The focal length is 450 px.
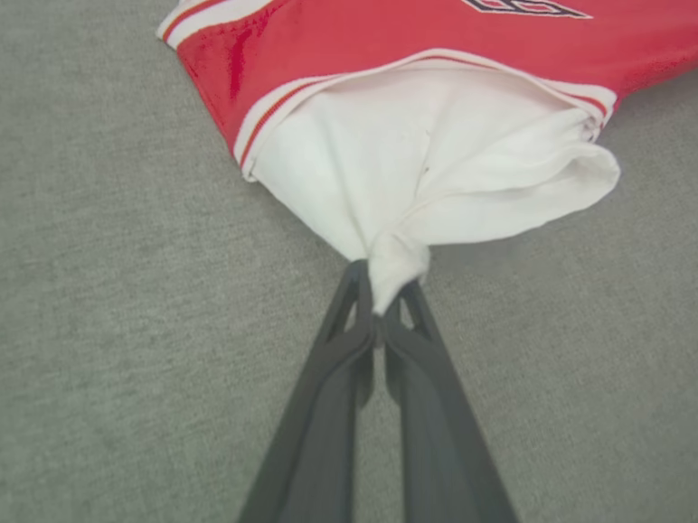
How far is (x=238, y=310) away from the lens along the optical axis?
16.9 centimetres

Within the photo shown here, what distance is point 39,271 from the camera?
16.9 cm

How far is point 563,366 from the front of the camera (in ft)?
0.577

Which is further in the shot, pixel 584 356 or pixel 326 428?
pixel 584 356

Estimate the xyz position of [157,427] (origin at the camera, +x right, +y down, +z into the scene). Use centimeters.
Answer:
(-6.2, 5.5, 15.5)

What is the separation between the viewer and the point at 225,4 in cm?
21.4

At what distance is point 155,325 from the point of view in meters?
0.165

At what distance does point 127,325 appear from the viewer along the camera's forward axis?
165 mm

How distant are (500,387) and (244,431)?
0.312 ft

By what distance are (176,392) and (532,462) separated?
13.1 cm

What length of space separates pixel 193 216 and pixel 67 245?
4.5 cm

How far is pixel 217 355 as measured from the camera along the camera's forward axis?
0.537ft

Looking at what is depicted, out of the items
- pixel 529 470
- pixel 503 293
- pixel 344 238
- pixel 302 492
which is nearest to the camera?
pixel 302 492

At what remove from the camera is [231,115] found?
0.611 feet

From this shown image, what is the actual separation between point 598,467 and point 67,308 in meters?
0.205

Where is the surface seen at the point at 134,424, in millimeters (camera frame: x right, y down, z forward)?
(-70, 53, 155)

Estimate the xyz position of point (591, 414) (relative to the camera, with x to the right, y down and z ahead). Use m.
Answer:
(0.098, 0.062, 0.171)

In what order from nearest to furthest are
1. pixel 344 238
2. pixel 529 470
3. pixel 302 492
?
pixel 302 492 < pixel 344 238 < pixel 529 470

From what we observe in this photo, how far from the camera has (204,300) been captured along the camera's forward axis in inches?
6.67

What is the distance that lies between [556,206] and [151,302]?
0.142 metres

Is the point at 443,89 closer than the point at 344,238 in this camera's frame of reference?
No

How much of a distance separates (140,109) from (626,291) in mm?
230

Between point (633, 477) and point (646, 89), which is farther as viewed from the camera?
point (646, 89)
